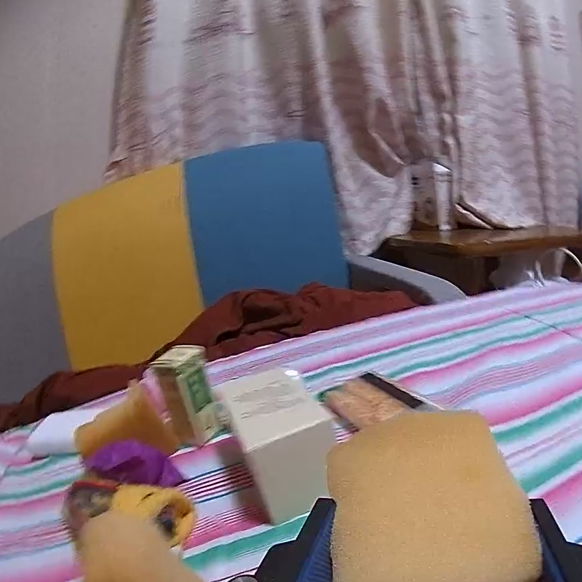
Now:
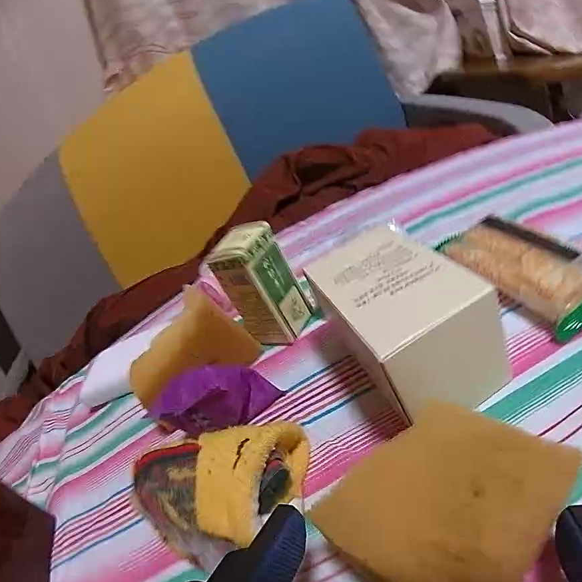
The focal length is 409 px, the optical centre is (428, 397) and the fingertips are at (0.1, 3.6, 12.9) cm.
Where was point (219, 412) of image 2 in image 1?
[137, 476]
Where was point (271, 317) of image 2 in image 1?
[188, 422]
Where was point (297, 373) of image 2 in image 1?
[200, 468]
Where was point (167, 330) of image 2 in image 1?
[110, 410]
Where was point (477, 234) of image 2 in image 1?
[353, 384]
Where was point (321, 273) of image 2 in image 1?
[229, 393]
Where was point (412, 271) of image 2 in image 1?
[286, 400]
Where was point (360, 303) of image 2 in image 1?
[245, 416]
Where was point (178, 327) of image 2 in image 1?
[119, 409]
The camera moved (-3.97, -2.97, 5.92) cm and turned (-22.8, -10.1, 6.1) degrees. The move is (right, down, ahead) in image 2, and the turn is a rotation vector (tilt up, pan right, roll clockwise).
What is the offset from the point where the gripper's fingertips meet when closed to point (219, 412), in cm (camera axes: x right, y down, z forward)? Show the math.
In image 1: (137, 476)
Lens distortion: too large to triangulate
Depth by eye ≈ 17.7 cm
Right of the camera ≈ -9.9 cm
Down from the camera ≈ 0.7 cm
Offset = (right, down, depth) − fingertips = (-9.9, 0.7, 17.7) − (0.1, 3.6, 12.9) = (-10.0, -2.9, 4.8) cm
Between the fingers? no
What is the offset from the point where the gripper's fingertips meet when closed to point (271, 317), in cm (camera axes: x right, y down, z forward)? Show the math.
In image 1: (188, 422)
Lens distortion: too large to triangulate
Depth by eye ≈ 22.6 cm
Right of the camera ≈ -9.3 cm
Down from the camera ≈ -4.7 cm
Offset = (right, down, depth) − fingertips = (-9.3, -4.7, 22.6) − (0.1, 3.6, 12.9) = (-9.4, -8.3, 9.7) cm
Between the fingers? no
